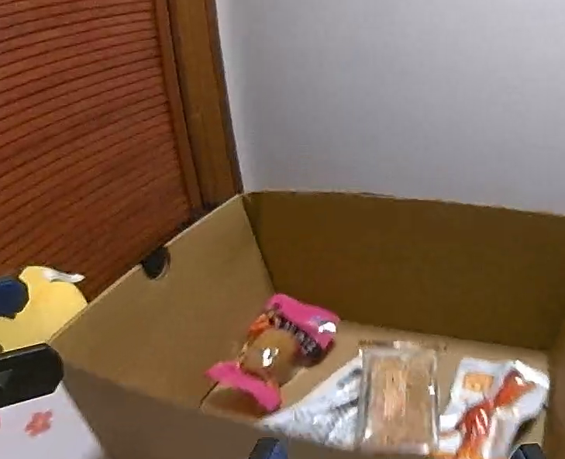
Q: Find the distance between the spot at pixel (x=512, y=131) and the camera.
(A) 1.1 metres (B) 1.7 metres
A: B
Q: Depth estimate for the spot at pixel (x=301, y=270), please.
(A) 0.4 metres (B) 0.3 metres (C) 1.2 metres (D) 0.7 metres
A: A
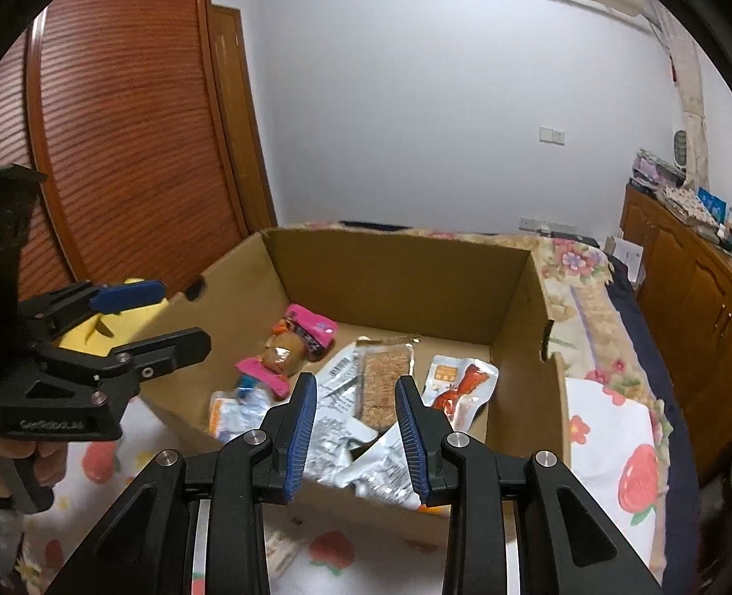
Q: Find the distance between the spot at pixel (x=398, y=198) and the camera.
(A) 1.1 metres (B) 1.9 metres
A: B
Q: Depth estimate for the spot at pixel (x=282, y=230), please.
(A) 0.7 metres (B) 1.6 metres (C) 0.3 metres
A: C
